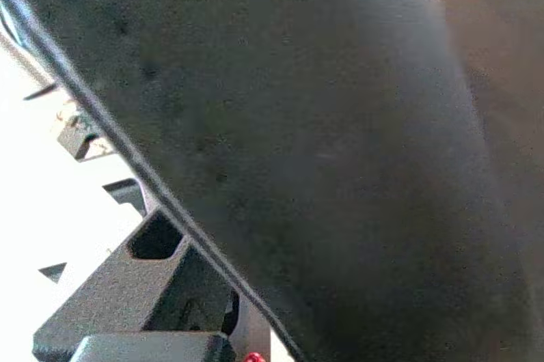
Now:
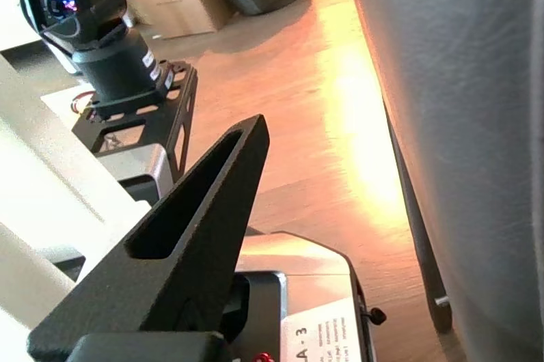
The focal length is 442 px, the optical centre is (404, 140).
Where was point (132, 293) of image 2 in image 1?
on the gripper
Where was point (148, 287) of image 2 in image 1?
on the gripper
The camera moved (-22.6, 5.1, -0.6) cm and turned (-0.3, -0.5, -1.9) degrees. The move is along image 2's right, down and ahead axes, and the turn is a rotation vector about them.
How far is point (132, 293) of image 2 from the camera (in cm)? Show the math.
Match in image 1: it moves with the camera, so can't triangulate
Estimated depth ≈ 6.8 cm
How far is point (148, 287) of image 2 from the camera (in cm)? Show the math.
Match in image 1: it moves with the camera, so can't triangulate
Estimated depth ≈ 6.9 cm
